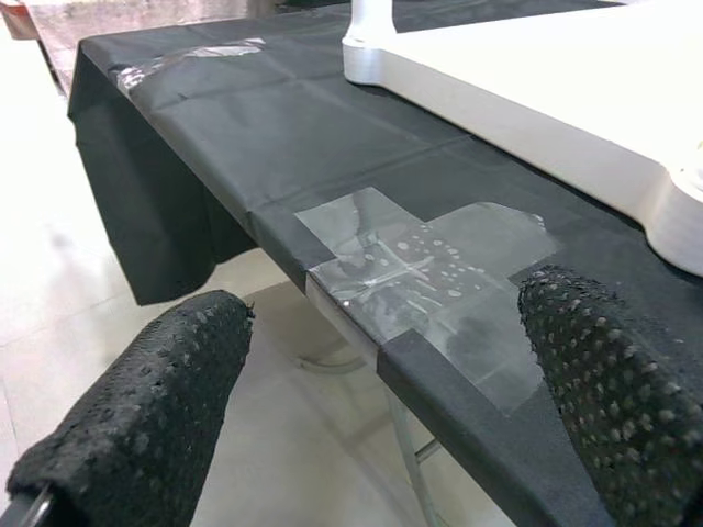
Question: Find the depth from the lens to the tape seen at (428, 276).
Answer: Around 20.6 cm.

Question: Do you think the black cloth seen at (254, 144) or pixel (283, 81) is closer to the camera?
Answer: The black cloth seen at (254, 144), I think.

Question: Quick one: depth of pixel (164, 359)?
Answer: It's 7.0 cm away.

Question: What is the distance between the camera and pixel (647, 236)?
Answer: That's 22.7 cm.

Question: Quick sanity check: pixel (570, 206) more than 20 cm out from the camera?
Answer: Yes.

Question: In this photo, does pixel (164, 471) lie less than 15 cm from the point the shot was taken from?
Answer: Yes.

